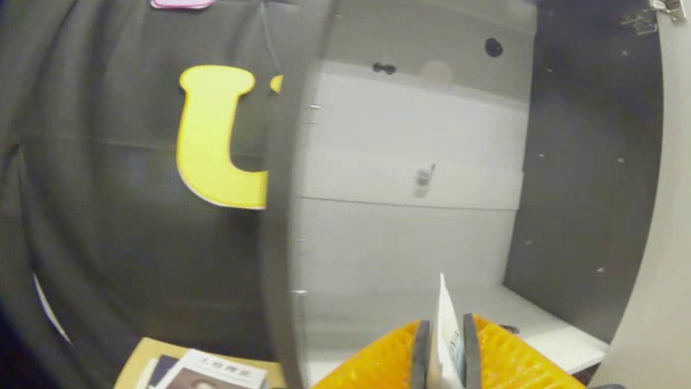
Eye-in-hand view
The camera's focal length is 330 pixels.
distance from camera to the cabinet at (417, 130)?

Roughly 47.7 cm.

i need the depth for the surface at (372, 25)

Roughly 44.5 cm.

